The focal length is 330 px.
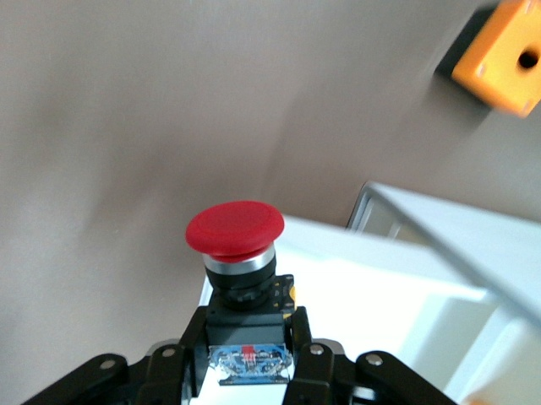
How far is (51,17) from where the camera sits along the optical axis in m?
0.290

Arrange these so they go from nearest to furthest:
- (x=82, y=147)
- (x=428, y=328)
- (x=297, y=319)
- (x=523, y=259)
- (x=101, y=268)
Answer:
(x=297, y=319) < (x=523, y=259) < (x=82, y=147) < (x=428, y=328) < (x=101, y=268)

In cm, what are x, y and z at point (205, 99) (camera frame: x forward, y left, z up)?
(33.5, 6.8, 10.7)

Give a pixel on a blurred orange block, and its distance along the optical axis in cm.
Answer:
(506, 55), 29.1 cm

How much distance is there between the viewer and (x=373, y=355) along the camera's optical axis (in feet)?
0.356

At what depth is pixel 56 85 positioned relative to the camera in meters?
0.311

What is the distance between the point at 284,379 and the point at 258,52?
0.955 feet

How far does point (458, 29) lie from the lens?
0.338m

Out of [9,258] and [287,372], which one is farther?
[9,258]

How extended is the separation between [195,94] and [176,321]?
0.299 meters

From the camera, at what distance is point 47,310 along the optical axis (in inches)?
16.20

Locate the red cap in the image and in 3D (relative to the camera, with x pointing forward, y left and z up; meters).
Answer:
[235, 229], at (0.128, 0.015, -0.010)

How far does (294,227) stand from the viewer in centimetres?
25.9

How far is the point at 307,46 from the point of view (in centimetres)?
32.7

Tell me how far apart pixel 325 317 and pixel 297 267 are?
0.253 feet

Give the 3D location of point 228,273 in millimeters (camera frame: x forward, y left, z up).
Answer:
(128, 17, -27)

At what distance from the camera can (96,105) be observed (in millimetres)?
323

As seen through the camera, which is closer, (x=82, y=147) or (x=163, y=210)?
(x=82, y=147)

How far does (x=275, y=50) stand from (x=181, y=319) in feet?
1.167
